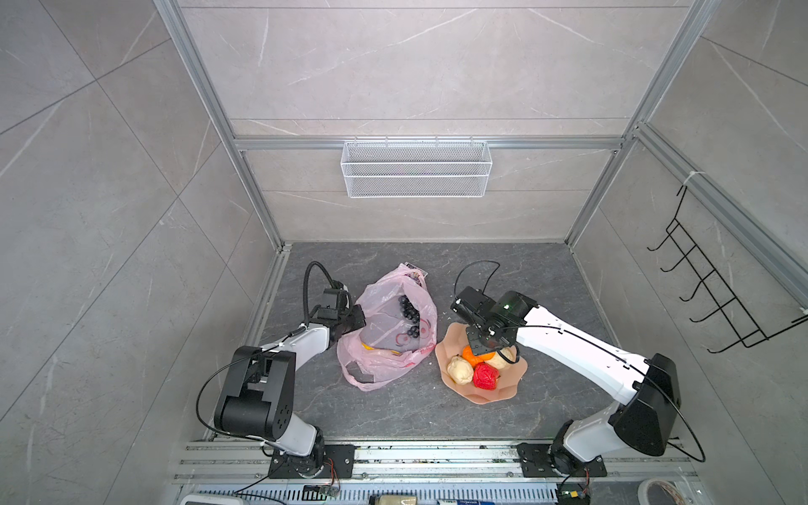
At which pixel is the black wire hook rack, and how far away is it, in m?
(748, 332), 0.594 m
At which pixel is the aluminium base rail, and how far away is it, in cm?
(657, 472), 74.6 cm
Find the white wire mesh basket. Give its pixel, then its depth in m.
(365, 175), 0.955 m
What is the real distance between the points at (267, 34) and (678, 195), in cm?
107.4
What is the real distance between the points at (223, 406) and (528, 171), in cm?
103.7
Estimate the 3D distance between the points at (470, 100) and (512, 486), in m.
0.993
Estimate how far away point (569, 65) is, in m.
0.794
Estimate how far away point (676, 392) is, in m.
0.451
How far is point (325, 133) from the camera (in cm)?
92.4
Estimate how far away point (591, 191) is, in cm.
108.6
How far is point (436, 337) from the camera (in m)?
0.894
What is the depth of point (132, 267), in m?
0.619
